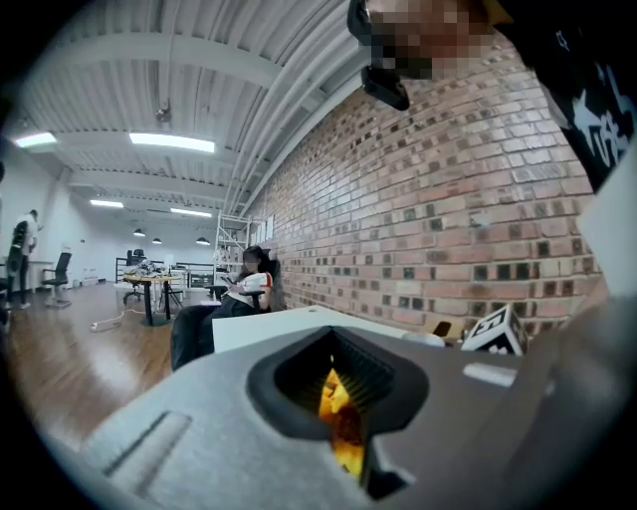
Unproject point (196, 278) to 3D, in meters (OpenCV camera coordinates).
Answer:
(-4.098, 0.838, 3.903)

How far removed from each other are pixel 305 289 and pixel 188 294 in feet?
15.167

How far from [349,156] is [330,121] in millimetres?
541

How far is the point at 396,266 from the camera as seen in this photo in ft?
1.890

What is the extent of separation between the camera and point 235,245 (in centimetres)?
293.9

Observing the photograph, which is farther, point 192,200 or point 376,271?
point 192,200

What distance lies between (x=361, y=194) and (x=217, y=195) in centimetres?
389.3

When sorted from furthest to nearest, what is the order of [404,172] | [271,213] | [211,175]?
[211,175] > [271,213] > [404,172]

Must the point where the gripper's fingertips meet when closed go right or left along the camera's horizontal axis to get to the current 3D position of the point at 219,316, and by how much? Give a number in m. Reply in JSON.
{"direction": "left", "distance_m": 0.776}

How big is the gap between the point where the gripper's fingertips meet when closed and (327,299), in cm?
80.4

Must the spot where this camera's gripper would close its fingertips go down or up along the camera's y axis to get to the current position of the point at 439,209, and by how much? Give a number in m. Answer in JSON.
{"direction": "up", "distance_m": 0.207}

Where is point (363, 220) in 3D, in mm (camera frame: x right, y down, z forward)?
(193, -157, 720)

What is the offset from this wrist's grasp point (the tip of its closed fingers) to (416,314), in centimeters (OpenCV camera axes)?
(33.8, 18.1, 38.1)

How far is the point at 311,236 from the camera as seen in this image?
1.068 m

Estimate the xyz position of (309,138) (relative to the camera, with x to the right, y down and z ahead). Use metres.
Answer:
(-0.152, -1.098, 1.245)

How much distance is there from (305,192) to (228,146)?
2053mm

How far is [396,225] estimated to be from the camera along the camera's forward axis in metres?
0.586

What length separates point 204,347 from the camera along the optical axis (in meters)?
0.780

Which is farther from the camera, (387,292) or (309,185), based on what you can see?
(309,185)

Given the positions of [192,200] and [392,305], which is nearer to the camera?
[392,305]

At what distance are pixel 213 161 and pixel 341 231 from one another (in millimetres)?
2563

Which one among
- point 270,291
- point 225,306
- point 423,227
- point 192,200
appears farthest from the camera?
point 192,200

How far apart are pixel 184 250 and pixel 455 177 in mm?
5695

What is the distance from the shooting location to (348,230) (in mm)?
794

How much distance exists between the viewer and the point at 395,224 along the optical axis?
590 millimetres

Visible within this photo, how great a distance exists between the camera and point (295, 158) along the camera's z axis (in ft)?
4.688

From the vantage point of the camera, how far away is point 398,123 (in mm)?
565
